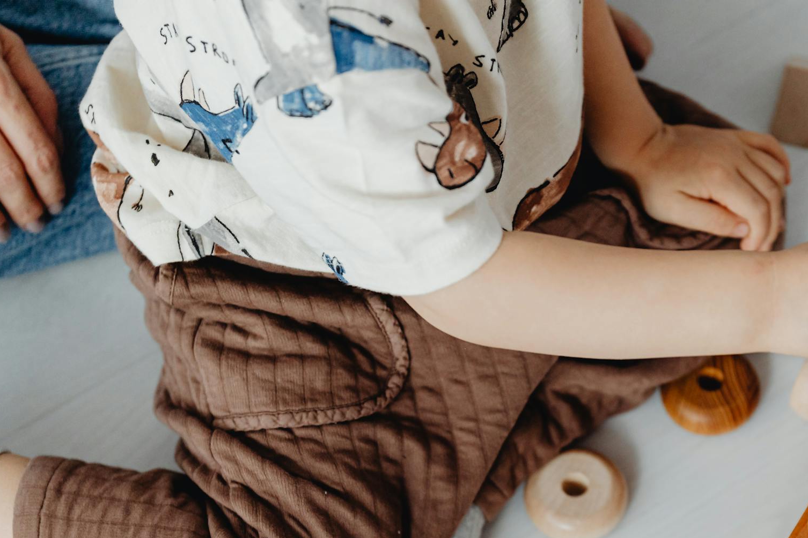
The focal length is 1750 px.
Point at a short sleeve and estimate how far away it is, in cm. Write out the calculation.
Position in the image: (379, 165)
Edges: (332, 22), (455, 280)
Size in the image = sqrt((455 - 332)^2 + (280 - 22)^2) = 286 px
Actual size ≈ 11.8 cm
Depth = focal length * actual size / size in the image = 1750 * 11.8 / 286 = 72.2 cm
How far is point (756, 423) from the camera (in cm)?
96.6
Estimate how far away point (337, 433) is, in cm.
87.2
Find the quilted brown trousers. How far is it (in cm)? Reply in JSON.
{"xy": [306, 471], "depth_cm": 86.6}
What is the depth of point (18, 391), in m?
0.989
